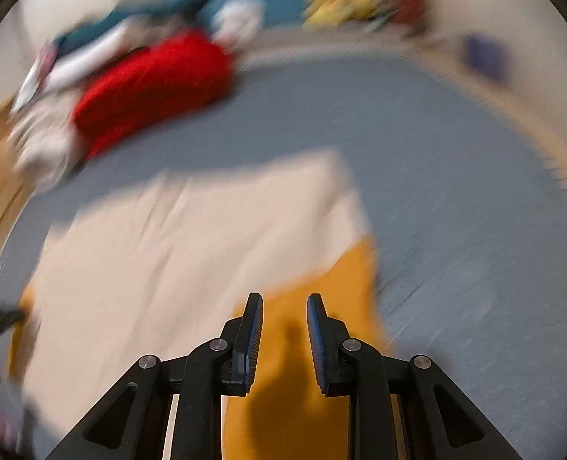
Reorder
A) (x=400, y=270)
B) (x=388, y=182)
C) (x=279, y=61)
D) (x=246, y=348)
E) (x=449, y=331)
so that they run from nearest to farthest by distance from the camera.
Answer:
(x=246, y=348)
(x=449, y=331)
(x=400, y=270)
(x=388, y=182)
(x=279, y=61)

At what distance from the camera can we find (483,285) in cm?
19.2

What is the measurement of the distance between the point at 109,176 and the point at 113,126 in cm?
17.8

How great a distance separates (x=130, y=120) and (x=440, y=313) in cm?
81.2

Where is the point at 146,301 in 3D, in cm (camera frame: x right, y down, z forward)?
(-16.9, 8.7, 24.7)

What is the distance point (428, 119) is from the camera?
0.404 meters

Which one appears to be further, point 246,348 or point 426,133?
point 426,133

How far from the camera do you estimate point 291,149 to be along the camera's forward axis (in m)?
0.393

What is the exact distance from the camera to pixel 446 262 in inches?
8.70

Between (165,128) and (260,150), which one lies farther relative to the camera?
(165,128)

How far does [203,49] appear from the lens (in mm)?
509

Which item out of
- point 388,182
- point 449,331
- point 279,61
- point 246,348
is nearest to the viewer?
point 246,348

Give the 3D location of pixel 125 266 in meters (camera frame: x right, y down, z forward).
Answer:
(-0.228, 0.051, 0.285)

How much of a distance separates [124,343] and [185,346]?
91 mm

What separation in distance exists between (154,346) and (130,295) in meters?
0.087

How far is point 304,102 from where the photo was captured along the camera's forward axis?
1.689 ft

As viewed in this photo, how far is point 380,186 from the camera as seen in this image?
30.7 cm

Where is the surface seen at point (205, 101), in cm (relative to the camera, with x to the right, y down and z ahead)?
(-20.7, -34.3, 54.3)

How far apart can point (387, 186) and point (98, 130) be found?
2.637 feet

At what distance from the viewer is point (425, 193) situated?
0.938 ft

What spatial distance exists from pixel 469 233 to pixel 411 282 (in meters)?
0.117

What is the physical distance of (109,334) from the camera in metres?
0.221

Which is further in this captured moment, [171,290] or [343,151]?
[343,151]
